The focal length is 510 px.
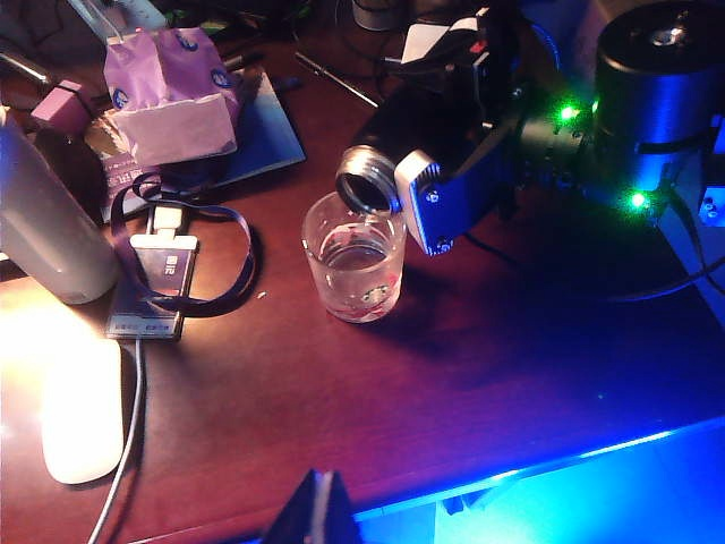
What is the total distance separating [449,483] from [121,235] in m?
0.36

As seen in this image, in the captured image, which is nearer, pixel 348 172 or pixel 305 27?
pixel 348 172

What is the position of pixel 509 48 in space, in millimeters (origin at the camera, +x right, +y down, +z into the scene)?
(88, -145, 332)

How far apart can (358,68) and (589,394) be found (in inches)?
17.05

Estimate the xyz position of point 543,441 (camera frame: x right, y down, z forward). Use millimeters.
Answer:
(130, 128, 392)

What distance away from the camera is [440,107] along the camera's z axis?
0.34 metres

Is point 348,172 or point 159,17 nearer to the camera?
point 348,172

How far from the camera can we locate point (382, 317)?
0.44 meters

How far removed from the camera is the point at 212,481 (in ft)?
1.25

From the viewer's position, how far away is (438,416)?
15.83 inches

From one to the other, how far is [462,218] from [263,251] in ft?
0.71

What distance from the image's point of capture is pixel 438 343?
43.2 centimetres

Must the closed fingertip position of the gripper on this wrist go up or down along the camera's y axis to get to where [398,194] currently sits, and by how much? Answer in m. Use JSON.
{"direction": "up", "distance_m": 0.088}

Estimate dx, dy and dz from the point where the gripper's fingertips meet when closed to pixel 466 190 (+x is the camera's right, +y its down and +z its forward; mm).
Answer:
(69, -90, 230)

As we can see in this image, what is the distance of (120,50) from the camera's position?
513 mm

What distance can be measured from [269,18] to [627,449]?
22.92 inches

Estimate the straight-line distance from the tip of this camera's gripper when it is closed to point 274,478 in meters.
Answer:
0.32

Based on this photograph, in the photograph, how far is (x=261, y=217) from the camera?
0.50 metres

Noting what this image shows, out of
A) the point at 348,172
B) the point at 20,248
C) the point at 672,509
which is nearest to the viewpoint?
the point at 348,172

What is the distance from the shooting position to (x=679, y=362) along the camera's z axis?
422 mm

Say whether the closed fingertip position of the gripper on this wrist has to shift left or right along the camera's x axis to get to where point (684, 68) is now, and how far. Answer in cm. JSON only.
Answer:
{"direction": "right", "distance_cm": 15.4}

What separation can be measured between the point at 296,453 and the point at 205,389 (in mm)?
92

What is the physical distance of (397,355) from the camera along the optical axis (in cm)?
42.7

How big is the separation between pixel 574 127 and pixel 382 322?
217 mm

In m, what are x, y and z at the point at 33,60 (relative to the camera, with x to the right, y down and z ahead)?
(-0.409, -0.257, 0.621)

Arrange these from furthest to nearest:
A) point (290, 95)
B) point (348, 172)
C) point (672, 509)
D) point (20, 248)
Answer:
1. point (672, 509)
2. point (290, 95)
3. point (20, 248)
4. point (348, 172)

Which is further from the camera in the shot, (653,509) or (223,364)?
(653,509)
